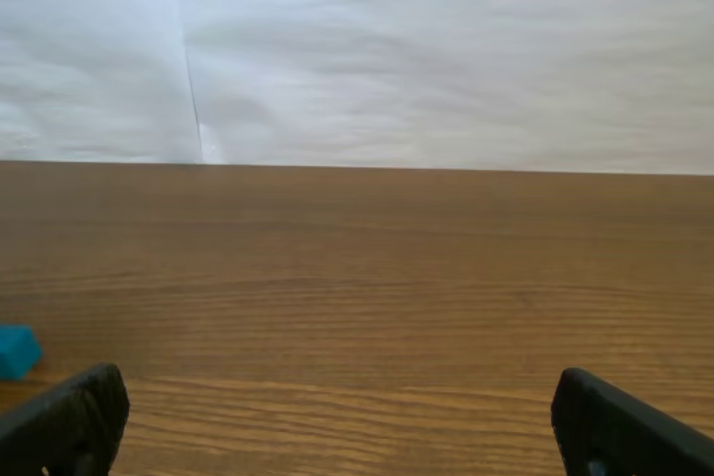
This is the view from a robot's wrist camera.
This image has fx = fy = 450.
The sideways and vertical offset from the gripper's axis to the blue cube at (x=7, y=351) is 23 centimeters left and 13 centimeters down.
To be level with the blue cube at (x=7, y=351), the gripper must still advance 16 centimeters.
